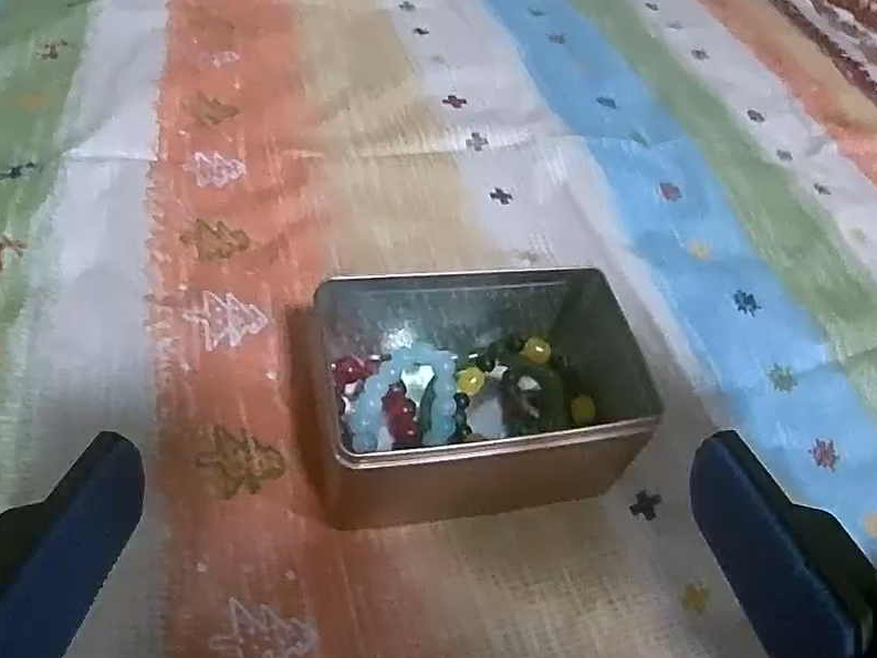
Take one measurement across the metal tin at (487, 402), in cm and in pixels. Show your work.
Real size ≈ 11.0 cm
Edges: (479, 272), (494, 512)
Apparent size = √((494 - 479)² + (512 - 272)²) = 240 px
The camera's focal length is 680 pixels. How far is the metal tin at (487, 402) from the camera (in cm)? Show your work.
Depth = focal length × real size / apparent size = 680 × 11.0 / 240 = 31.2 cm
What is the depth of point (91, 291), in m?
0.34
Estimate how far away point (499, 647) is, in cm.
24.4
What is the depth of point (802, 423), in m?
0.35
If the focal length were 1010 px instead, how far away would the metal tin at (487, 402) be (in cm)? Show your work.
Depth = focal length × real size / apparent size = 1010 × 11.0 / 240 = 46.3 cm
